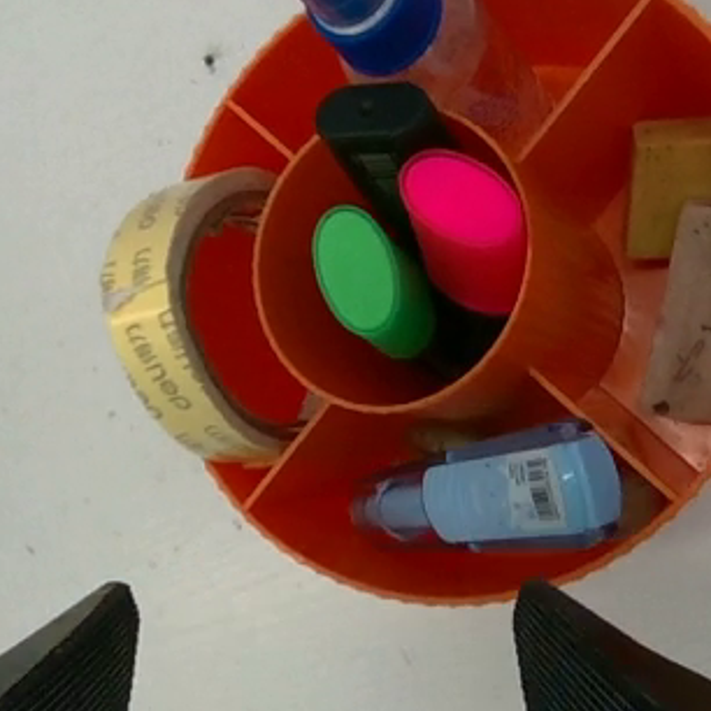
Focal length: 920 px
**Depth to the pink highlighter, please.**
By my estimate, the pink highlighter is 16.6 cm from the camera.

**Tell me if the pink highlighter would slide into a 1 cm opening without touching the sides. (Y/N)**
N.

